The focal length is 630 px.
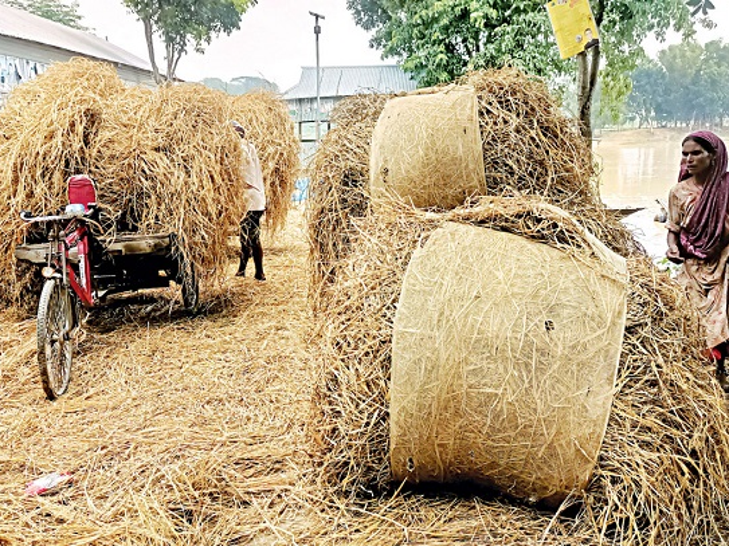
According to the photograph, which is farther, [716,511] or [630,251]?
[630,251]

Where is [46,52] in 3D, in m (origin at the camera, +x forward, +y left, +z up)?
(19.24, 9.82, 6.80)

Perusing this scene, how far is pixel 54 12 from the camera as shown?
39017 mm

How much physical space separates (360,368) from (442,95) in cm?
194

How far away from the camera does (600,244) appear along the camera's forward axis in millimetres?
2593

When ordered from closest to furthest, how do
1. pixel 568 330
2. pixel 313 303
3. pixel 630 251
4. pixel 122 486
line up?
pixel 568 330, pixel 122 486, pixel 630 251, pixel 313 303

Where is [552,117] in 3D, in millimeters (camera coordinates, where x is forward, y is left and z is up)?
(4178, -1242, 1029)

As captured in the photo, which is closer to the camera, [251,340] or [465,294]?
[465,294]

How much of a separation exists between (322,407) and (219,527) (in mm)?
672

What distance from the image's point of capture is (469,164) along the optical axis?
12.1 feet

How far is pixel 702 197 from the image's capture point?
3980mm

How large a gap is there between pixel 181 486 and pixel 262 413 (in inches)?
37.7

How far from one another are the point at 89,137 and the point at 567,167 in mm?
4144

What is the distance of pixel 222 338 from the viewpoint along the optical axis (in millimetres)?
5511

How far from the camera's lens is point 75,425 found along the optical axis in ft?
12.4

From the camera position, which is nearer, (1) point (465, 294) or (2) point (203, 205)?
(1) point (465, 294)

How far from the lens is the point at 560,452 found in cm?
230

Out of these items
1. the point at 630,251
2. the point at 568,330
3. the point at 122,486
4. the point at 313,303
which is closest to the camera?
the point at 568,330

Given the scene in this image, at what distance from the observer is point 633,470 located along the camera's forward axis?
2.28m

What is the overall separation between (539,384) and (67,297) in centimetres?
355

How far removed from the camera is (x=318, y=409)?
9.47ft

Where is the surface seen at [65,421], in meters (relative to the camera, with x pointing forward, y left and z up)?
(3.84, 1.84, -0.92)

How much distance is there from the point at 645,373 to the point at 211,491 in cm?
199
